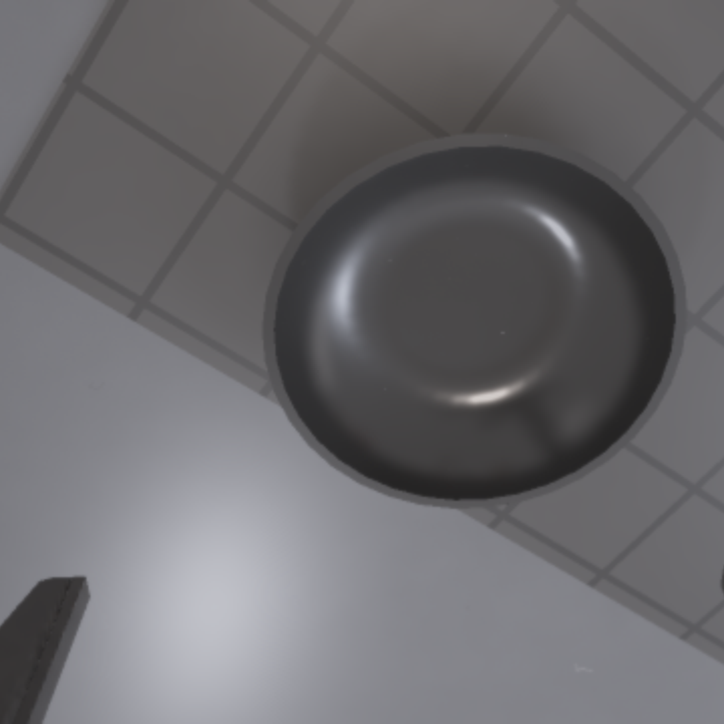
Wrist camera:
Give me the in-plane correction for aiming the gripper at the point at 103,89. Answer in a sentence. Go 7.4 cm left and 3.6 cm up.
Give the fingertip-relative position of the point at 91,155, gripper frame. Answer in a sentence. The move is 8.0 cm left, 1.9 cm up and 14.0 cm forward.
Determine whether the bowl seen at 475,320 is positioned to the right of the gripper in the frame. yes
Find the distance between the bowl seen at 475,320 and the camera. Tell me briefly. 28.0 cm.
